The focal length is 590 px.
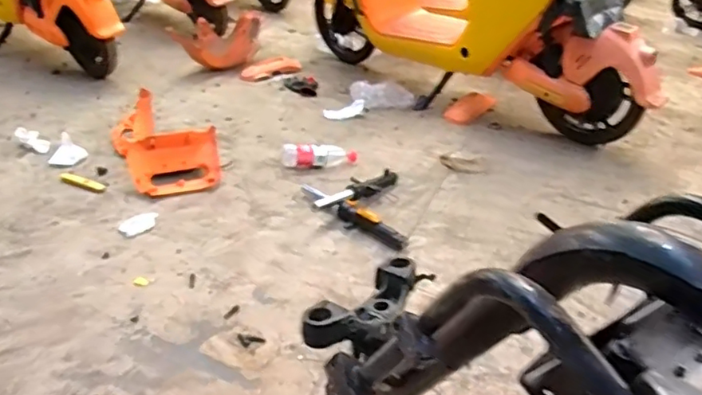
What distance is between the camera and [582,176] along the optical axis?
177.2 centimetres

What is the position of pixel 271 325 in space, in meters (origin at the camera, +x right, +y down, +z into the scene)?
(-0.152, 0.245, 1.132)

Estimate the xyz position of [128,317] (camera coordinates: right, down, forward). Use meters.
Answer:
(-0.425, 0.229, 1.128)

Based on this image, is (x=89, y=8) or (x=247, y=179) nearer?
(x=247, y=179)

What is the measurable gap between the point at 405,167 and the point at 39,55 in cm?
165.9

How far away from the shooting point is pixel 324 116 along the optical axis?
209.0cm

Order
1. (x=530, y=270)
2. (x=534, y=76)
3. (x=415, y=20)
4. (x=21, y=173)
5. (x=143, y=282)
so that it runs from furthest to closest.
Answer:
(x=415, y=20) → (x=534, y=76) → (x=21, y=173) → (x=143, y=282) → (x=530, y=270)

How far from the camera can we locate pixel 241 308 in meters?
1.171

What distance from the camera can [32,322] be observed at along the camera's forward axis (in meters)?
1.096

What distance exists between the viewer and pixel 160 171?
1556 mm

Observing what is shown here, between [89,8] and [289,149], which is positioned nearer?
[289,149]

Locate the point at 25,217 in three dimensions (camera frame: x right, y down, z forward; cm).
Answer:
(-77.1, 4.6, 140.1)

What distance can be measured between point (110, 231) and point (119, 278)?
0.186 meters

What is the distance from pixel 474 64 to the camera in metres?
2.049

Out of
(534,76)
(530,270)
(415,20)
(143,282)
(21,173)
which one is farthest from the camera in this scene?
(415,20)

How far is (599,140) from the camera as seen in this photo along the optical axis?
196.9 cm

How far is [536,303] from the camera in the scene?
32.1 cm

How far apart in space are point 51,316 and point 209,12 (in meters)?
1.924

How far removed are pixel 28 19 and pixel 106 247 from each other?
1.264m

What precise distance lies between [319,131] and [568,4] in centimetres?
83.9

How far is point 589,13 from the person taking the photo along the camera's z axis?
5.556ft

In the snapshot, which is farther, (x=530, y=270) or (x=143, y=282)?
(x=143, y=282)

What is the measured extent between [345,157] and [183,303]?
73.9 cm
